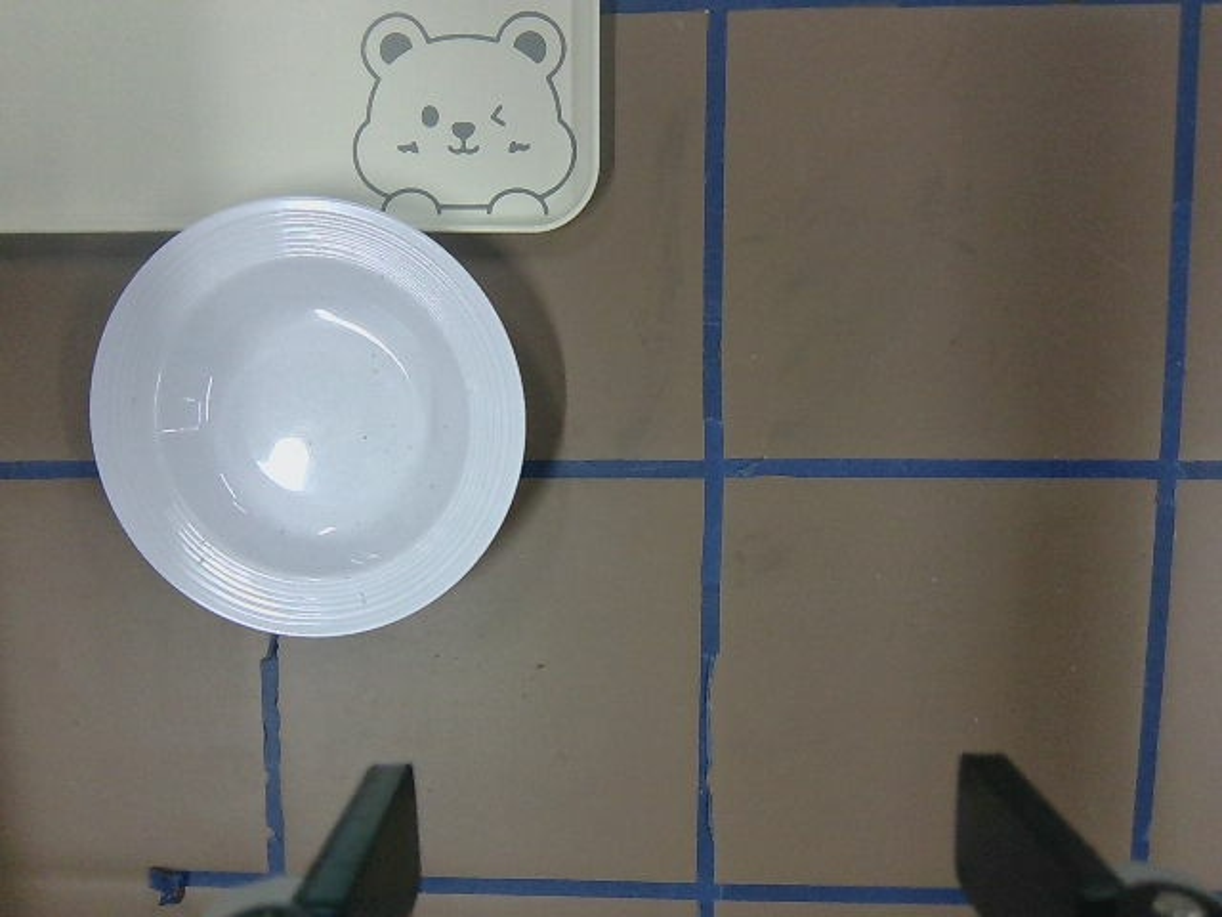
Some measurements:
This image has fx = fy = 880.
- breadth of the white round plate (centimetres): 22.1
- the white round plate distance from viewpoint (centimetres): 47.4
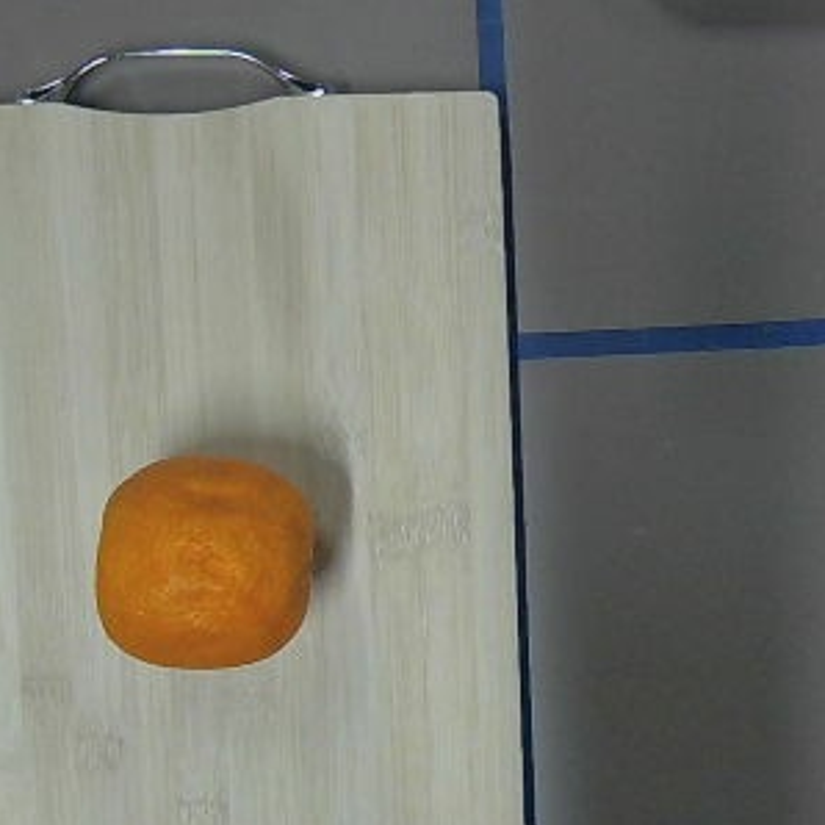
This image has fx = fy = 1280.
- breadth of the orange (centimetres): 7.1
- the orange distance from viewpoint (centimetres): 43.0
